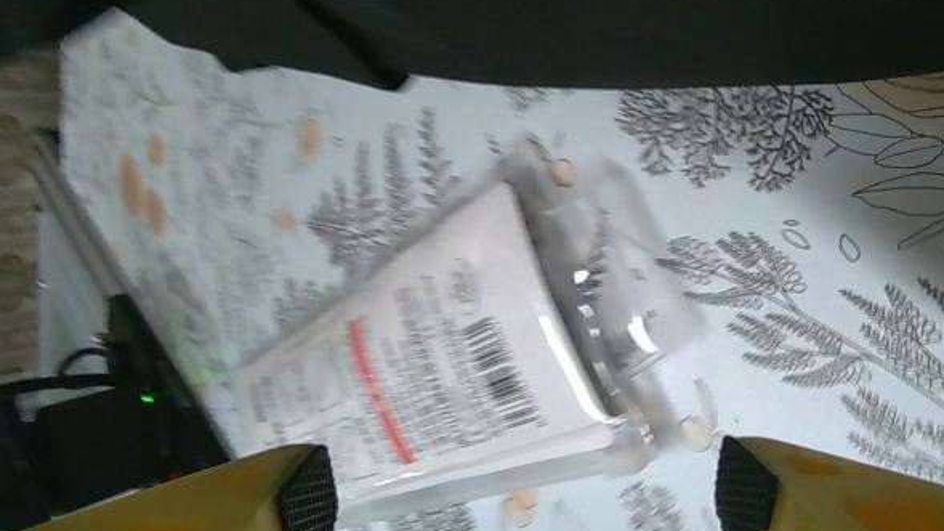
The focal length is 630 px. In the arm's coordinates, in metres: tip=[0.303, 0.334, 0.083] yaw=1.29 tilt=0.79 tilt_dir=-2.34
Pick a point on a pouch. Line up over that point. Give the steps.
Pouch: at (463, 363)
Where the gripper would land: (720, 361)
Gap right in the picture ≈ -0.076 m
Gap up in the picture ≈ -0.013 m
Picture right, in the arm's axes = (cos(yaw), sin(yaw)) = (cos(1.29), sin(1.29)) = (0.277, 0.961)
Picture up, in the arm's axes = (-sin(yaw), cos(yaw)) = (-0.961, 0.277)
Move = gap right × picture right + gap up × picture up = -0.076 × (0.277, 0.961) + (-0.013) × (-0.961, 0.277) = (-0.009, -0.077) m
Target = tip + move = (0.303, 0.334) + (-0.009, -0.077) = (0.294, 0.257) m
Distance to move = √((-0.009)² + (-0.077)²) = 0.078 m
Lined up before the move (within 0.02 m)? 0.078 ≥ 0.02, so no
